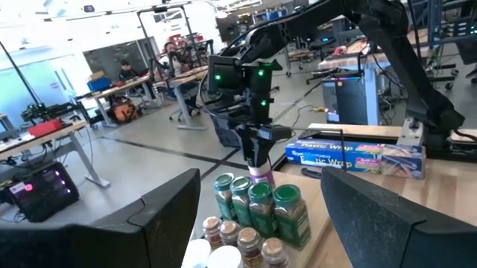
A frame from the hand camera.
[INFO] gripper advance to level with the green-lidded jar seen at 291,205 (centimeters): 22.5
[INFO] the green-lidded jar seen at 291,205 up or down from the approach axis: down
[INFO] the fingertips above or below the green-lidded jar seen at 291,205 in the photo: above
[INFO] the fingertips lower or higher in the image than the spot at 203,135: lower
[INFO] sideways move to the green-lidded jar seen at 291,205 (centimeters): 7.0 right
